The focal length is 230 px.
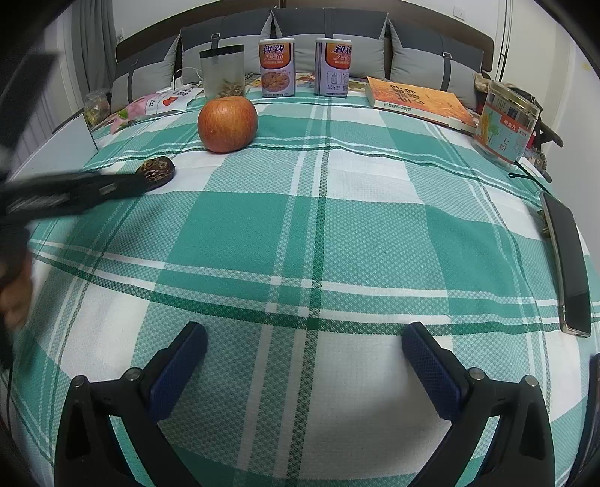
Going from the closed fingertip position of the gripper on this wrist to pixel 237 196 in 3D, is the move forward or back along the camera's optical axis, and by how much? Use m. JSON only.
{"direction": "forward", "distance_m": 0.042}

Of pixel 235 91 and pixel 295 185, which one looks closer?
pixel 295 185

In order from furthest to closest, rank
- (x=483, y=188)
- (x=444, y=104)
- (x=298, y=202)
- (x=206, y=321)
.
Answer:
(x=444, y=104) → (x=483, y=188) → (x=298, y=202) → (x=206, y=321)

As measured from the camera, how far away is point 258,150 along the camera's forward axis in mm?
215

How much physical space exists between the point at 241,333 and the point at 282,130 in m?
0.23

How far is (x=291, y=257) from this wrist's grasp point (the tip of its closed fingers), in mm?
38

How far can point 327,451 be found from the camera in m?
0.07

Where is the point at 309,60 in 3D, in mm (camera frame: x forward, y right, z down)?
(813, 28, -953)

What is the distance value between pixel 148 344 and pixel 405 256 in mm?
164

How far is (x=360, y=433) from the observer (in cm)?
8.0

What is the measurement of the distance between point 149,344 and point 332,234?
0.13 meters

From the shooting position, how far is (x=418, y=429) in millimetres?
78

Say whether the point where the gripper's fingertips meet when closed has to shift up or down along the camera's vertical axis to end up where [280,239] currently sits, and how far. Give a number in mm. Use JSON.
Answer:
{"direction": "up", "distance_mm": 48}

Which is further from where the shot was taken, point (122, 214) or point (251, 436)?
point (122, 214)

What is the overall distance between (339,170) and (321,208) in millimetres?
55

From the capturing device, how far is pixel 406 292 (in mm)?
122

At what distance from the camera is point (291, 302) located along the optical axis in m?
0.12

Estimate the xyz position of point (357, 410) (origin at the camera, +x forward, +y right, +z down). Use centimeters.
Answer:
(8.7, 2.5, 7.0)

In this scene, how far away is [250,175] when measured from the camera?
0.19 metres

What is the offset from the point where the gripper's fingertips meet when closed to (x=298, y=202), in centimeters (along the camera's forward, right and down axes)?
(3.6, -0.5, -7.6)

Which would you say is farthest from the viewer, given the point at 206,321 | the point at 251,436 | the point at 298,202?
the point at 298,202

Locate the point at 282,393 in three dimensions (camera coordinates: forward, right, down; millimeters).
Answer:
(93, -10, 62)

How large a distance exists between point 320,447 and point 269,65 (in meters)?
0.47

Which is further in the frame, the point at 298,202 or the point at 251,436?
the point at 298,202

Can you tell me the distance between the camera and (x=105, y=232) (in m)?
0.15

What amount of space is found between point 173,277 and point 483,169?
1.151 ft

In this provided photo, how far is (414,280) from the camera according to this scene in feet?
0.42
